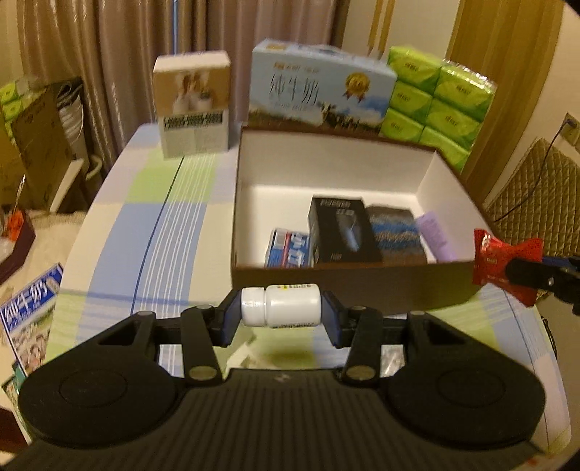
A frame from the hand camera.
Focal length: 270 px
Question: If someone claimed the small white product box @ 192,82 is smaller than the white bottle @ 278,304, would they be in error?
A) no
B) yes
Answer: B

Question: If the length of the white bottle @ 278,304 is found by multiplying the length of the small white product box @ 192,82 by some factor, would a factor smaller than 1 be wrong?
A) no
B) yes
Answer: A

